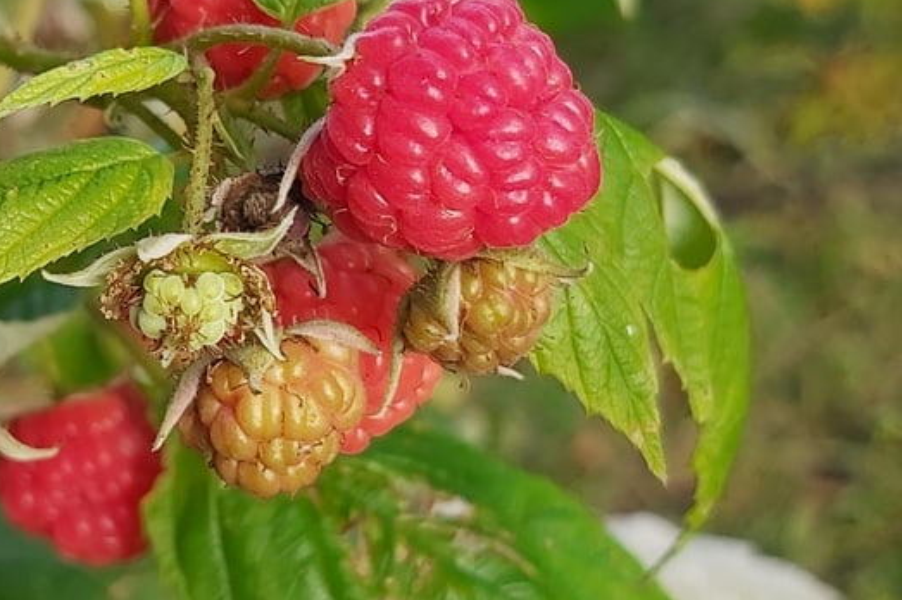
The leaf with hole at pixel (651, 304) has a depth from the camera of one hundred fifty-two millimetres.
